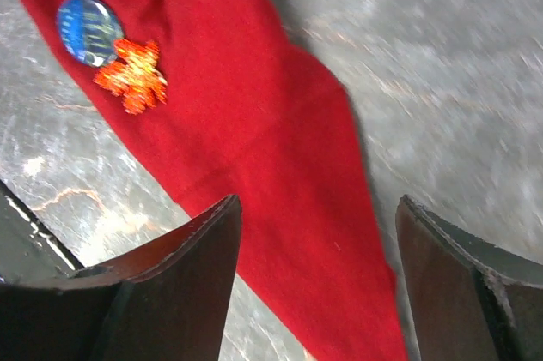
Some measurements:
Left/right direction to push the brooch to the garment at (249, 136): right.
Compared with the garment at (249, 136), the dark bluish disc sits to the left in the photo.
Looking at the image, the dark bluish disc is positioned relative to the garment at (249, 136) in this vertical direction: up.
Vertical direction of the brooch from the garment at (249, 136) in the frame: up
